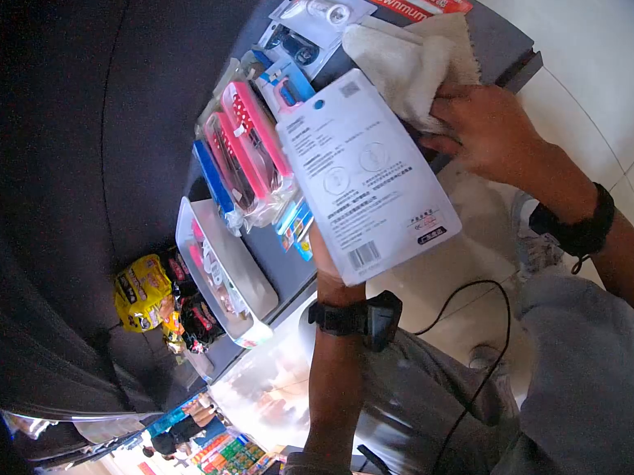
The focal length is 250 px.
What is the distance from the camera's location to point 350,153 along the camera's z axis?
18.6 centimetres

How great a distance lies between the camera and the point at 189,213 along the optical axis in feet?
1.72

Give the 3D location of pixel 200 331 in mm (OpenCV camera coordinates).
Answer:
(-306, 237, 569)

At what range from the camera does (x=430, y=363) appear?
13.84 inches

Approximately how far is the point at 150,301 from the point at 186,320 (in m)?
0.11

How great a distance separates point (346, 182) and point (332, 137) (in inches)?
1.68

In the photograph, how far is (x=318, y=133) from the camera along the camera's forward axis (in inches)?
7.91

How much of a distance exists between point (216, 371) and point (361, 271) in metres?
1.46

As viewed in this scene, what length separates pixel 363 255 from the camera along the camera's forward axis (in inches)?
7.04

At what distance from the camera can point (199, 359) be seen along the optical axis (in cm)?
117.2

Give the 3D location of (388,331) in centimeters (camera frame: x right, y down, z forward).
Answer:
(7.9, 10.6, 26.2)

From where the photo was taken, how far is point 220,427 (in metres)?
3.14

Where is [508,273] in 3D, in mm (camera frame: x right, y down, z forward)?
(349, 64, 361)

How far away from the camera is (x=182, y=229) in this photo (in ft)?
1.89

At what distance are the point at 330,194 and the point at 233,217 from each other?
22.1cm

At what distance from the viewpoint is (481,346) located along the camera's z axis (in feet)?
1.43
